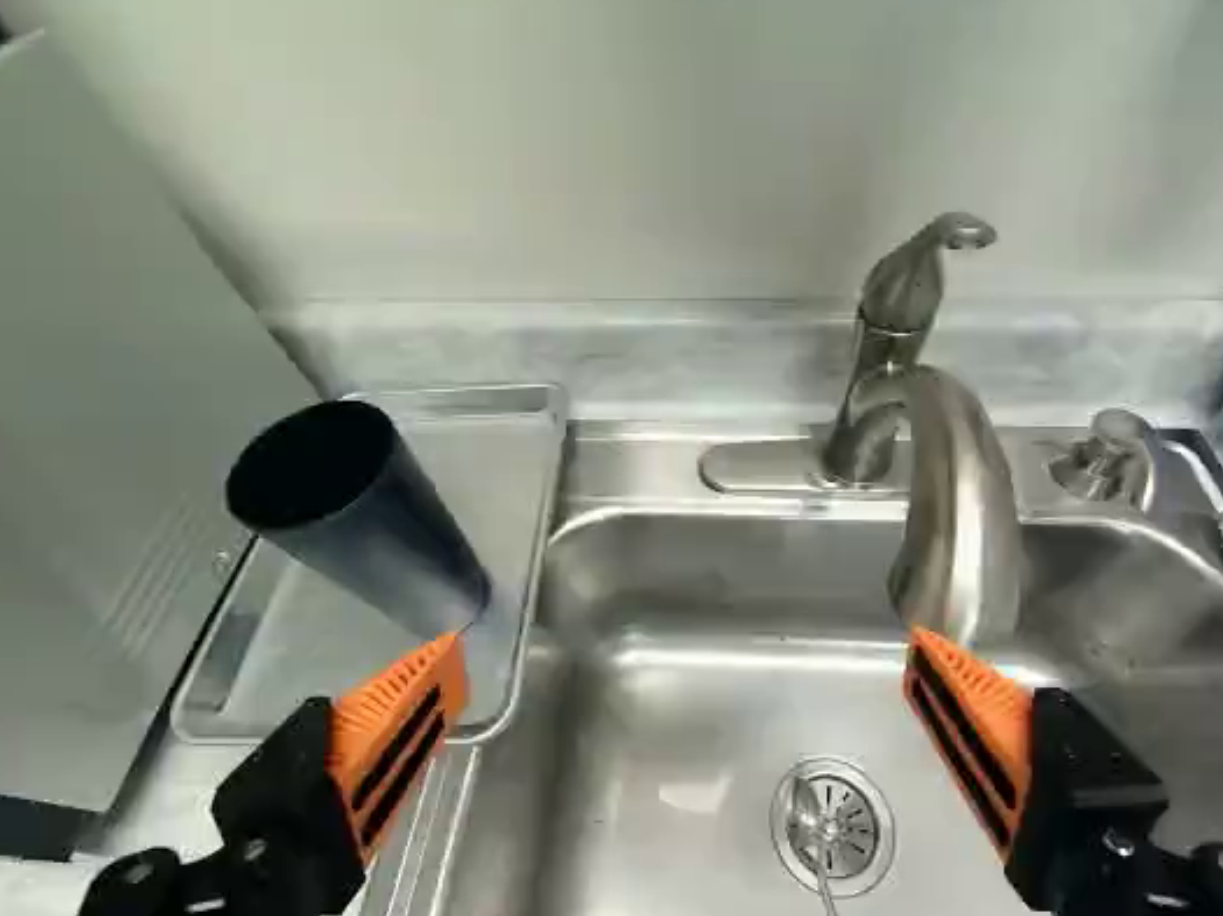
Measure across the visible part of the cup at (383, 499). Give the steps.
Real span ~ 8.4 cm
Edges: (332, 580), (413, 453)
Span in the image = sqrt((413 - 332)**2 + (580 - 453)**2) = 151 px
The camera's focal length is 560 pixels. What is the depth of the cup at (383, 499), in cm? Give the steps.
Distance from the camera = focal length * real span / span in the image = 560 * 8.4 / 151 = 31.2 cm
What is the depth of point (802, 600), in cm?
55.3
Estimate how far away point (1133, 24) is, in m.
0.309
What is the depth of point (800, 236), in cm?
42.7
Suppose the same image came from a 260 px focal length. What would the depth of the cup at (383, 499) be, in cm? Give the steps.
Distance from the camera = focal length * real span / span in the image = 260 * 8.4 / 151 = 14.5 cm
